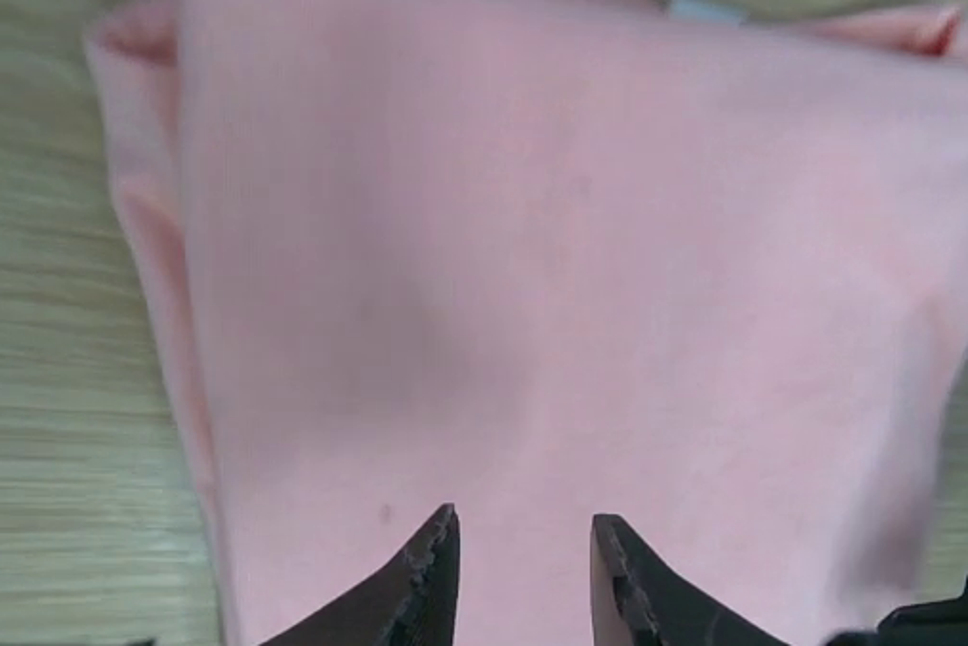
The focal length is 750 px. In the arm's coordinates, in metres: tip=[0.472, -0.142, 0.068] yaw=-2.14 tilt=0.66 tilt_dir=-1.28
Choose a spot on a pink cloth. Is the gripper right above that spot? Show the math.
Pink cloth: pixel (541, 255)
Spot straight below the gripper: (458, 453)
Error right in the image: about 0.024 m
Error up in the image: about 0.045 m
Image right, in the arm's axes = (cos(yaw), sin(yaw)) = (cos(-2.14), sin(-2.14)) = (-0.539, -0.842)
Image up, in the arm's axes = (-sin(yaw), cos(yaw)) = (0.842, -0.539)
Move = error right * image right + error up * image up = 0.024 * (-0.539, -0.842) + 0.045 * (0.842, -0.539) = (0.025, -0.044) m
Goal = tip + move = (0.472, -0.142) + (0.025, -0.044) = (0.497, -0.186) m
Distance to move = sqrt(0.025^2 + (-0.044)^2) = 0.051 m
Lined up (within 0.02 m)? 0.051 >= 0.02, so no
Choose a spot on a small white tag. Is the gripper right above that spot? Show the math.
Small white tag: pixel (686, 6)
Spot straight below the gripper: (458, 453)
Error right in the image: about 0.066 m
Error up in the image: about 0.101 m
Image right, in the arm's axes = (cos(yaw), sin(yaw)) = (cos(-2.14), sin(-2.14)) = (-0.539, -0.842)
Image up, in the arm's axes = (-sin(yaw), cos(yaw)) = (0.842, -0.539)
Move = error right * image right + error up * image up = 0.066 * (-0.539, -0.842) + 0.101 * (0.842, -0.539) = (0.049, -0.110) m
Goal = tip + move = (0.472, -0.142) + (0.049, -0.110) = (0.521, -0.252) m
Distance to move = sqrt(0.049^2 + (-0.110)^2) = 0.120 m
Lined up (within 0.02 m)? 0.120 >= 0.02, so no
